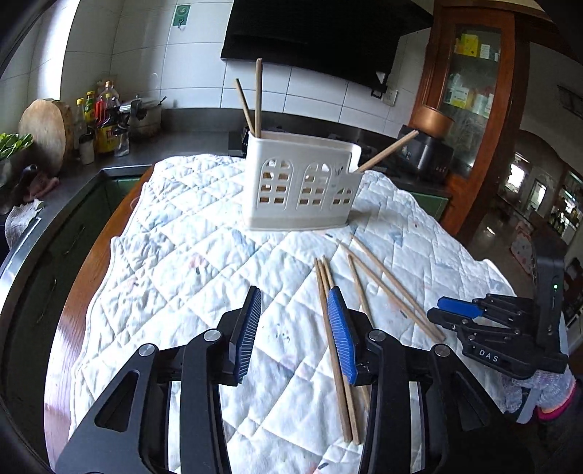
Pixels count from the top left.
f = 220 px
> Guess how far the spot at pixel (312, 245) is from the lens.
13.5 inches
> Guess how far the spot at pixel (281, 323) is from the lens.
8.9 inches
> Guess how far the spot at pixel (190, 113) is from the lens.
35.4 inches
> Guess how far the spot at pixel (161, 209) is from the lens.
13.8 inches
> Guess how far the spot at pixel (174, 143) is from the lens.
29.4 inches
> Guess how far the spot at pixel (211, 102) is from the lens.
36.3 inches
